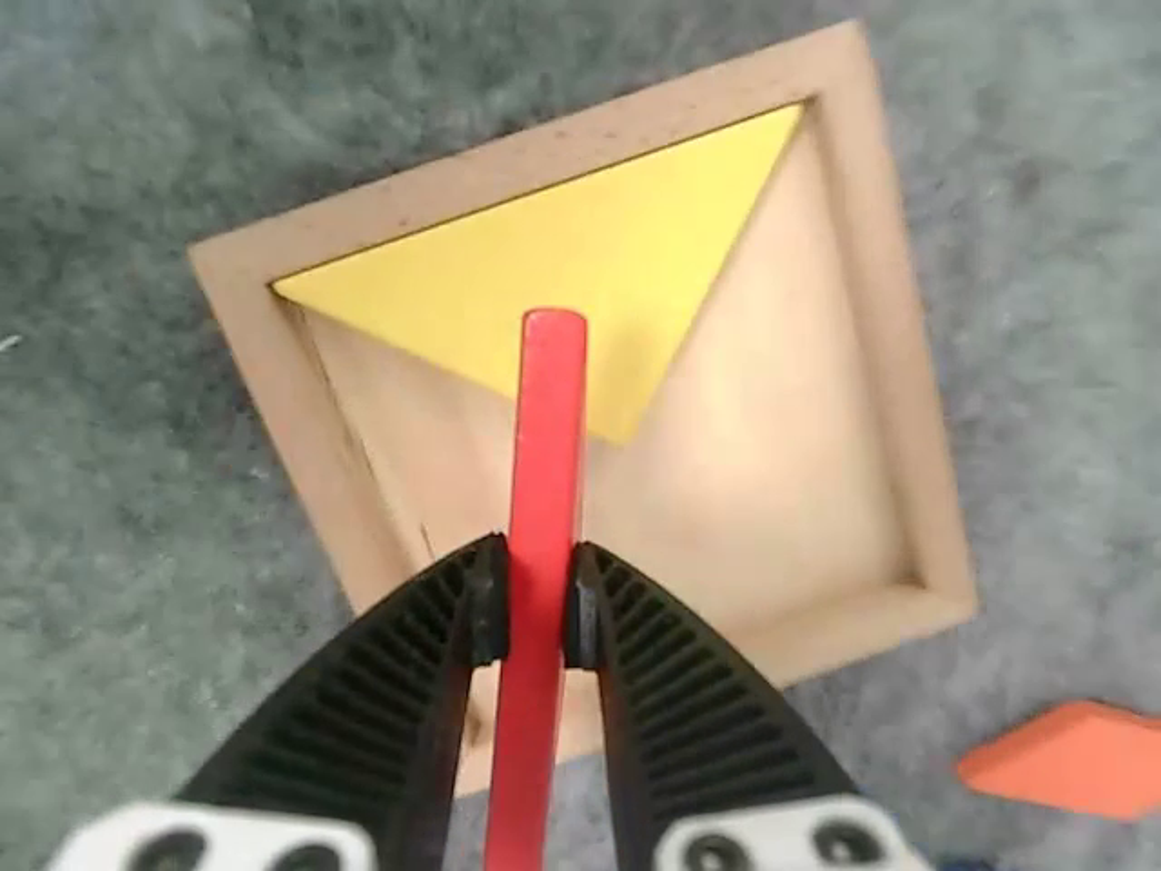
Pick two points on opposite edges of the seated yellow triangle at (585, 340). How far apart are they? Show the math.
Physical span ≈ 4.8 cm
Edges: (535, 192), (620, 443)
Apparent span = √((620 − 535)² + (443 − 192)²) = 265 px
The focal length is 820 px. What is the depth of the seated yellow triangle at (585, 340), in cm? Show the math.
Depth = focal length × physical span / apparent span = 820 × 4.8 / 265 = 14.9 cm
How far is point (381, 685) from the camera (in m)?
0.093
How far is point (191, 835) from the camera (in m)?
0.071
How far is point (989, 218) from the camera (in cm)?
16.1
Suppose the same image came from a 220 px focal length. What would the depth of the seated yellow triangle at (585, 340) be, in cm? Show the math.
Depth = focal length × physical span / apparent span = 220 × 4.8 / 265 = 4.0 cm
